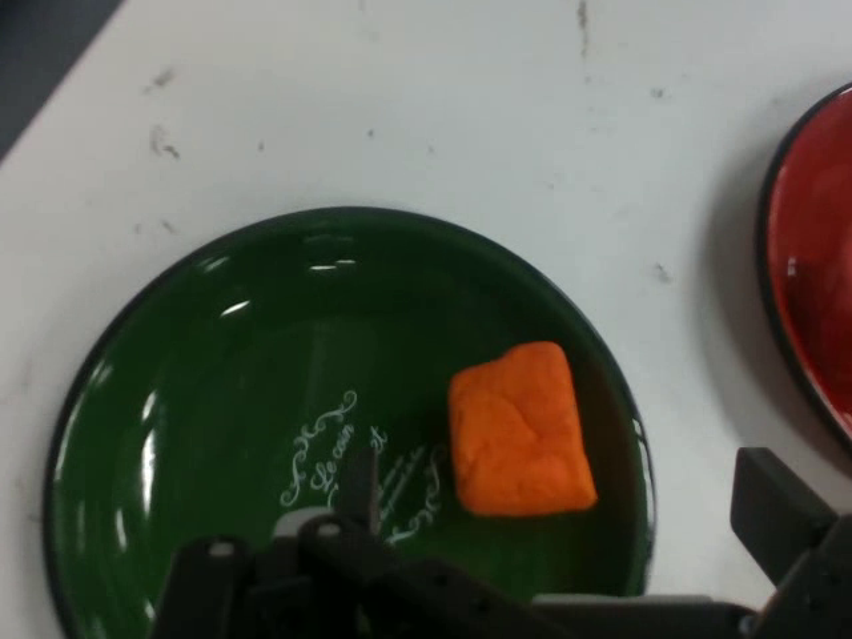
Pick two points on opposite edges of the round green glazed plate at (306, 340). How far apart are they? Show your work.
Real size ~ 22.1 cm
Edges: (55, 439), (627, 388)
Size in the image = sqrt((627 - 55)**2 + (439 - 388)**2) = 574 px
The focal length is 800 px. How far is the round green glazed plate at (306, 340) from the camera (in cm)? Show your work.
Distance from the camera = focal length * real size / size in the image = 800 * 22.1 / 574 = 30.8 cm
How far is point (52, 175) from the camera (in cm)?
36.8
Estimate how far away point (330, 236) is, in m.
0.346
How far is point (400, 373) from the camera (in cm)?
34.2
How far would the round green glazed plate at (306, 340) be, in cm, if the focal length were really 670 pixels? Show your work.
Distance from the camera = focal length * real size / size in the image = 670 * 22.1 / 574 = 25.8 cm
